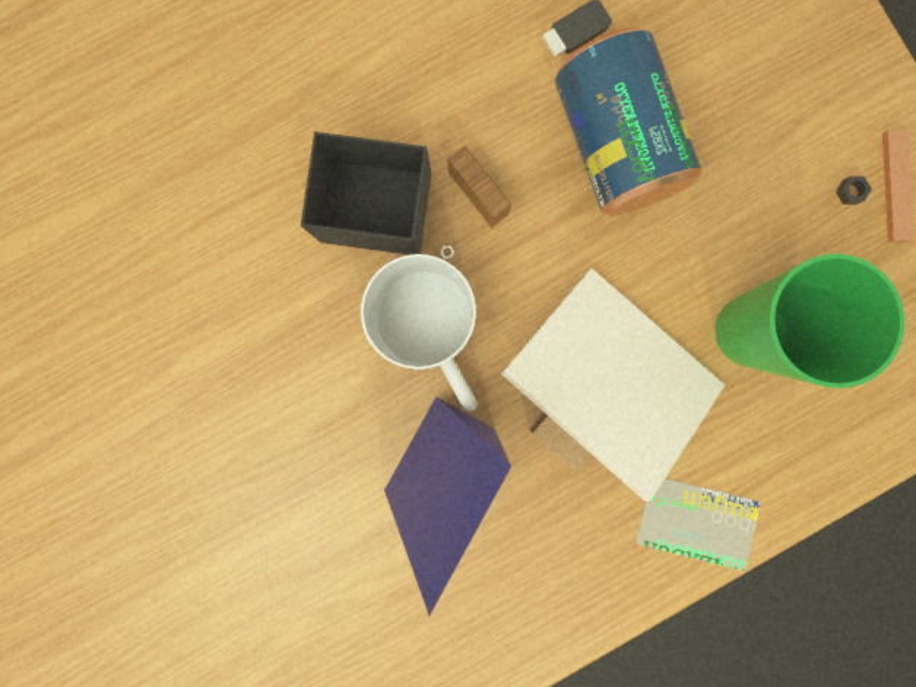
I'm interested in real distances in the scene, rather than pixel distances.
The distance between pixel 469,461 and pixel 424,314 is 15.8cm.
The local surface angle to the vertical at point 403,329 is 90 degrees.
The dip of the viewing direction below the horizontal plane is 88 degrees.
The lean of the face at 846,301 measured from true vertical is 6 degrees.
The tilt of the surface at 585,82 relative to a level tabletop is 46 degrees.
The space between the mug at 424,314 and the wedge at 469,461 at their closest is 0.4cm.
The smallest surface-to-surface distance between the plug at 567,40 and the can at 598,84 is 2.5cm.
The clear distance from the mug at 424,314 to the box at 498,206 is 4.9cm.
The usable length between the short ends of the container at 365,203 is 7.5cm.
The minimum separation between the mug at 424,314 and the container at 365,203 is 1.0cm.
